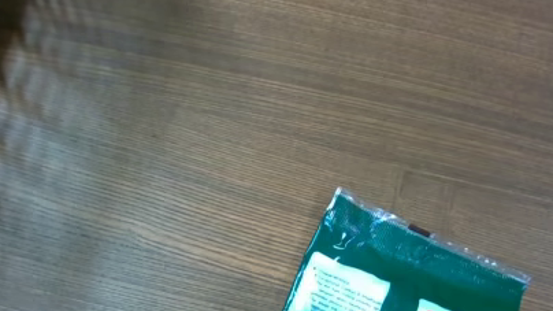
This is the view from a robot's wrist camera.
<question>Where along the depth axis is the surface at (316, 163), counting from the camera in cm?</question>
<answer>31.3 cm, roughly.</answer>
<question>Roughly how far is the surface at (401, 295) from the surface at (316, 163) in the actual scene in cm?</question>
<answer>~10.3 cm</answer>
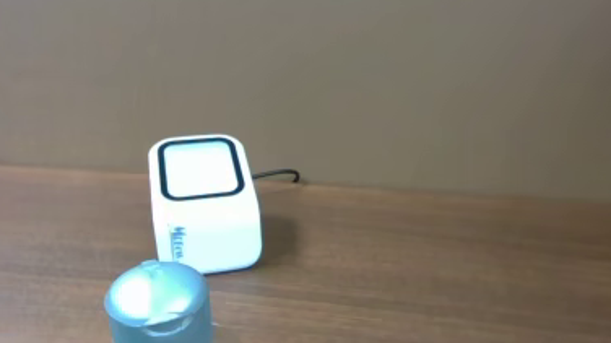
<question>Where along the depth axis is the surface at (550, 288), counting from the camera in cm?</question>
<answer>43.4 cm, roughly.</answer>
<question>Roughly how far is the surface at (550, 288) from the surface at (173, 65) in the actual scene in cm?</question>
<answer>~45.5 cm</answer>
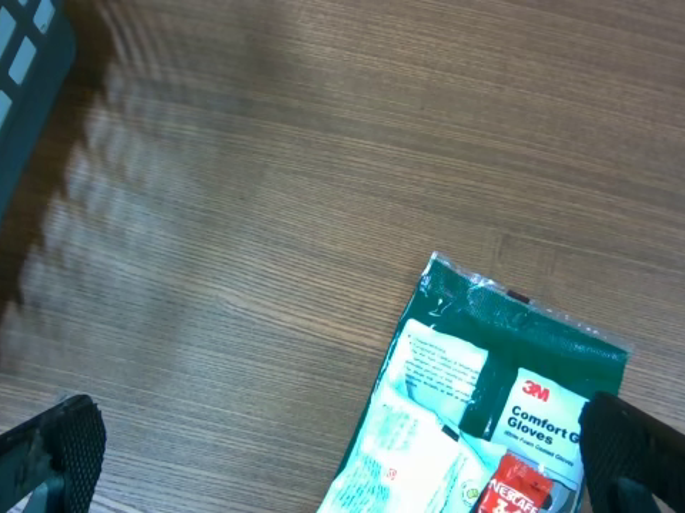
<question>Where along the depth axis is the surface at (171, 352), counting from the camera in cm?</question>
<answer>28.2 cm, roughly.</answer>
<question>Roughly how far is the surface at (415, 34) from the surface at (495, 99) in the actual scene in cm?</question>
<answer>~7.7 cm</answer>
